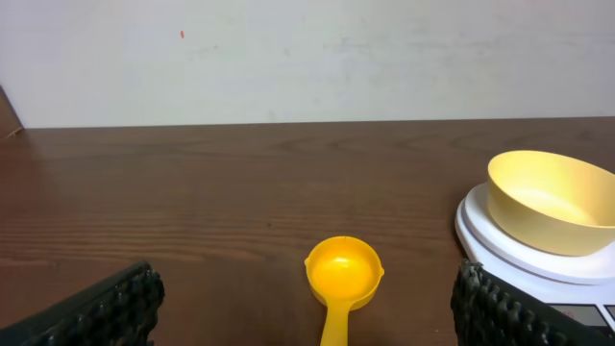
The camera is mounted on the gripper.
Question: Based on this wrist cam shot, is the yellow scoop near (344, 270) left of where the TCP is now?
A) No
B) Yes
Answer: A

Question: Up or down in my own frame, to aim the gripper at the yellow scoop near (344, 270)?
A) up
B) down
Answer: B

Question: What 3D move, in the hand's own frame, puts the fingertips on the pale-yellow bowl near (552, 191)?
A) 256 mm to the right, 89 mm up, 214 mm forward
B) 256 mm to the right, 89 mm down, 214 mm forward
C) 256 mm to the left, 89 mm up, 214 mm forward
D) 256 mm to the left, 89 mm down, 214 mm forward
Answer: B

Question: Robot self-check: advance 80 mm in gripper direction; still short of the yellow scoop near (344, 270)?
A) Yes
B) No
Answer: A

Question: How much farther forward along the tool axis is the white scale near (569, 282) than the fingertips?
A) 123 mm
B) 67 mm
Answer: A

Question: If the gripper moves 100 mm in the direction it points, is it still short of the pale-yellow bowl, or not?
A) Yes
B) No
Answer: A

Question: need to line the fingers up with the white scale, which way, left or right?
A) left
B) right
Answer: B

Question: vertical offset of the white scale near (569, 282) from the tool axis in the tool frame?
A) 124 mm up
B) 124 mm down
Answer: B

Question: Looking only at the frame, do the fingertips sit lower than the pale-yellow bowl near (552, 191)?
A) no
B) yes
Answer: B

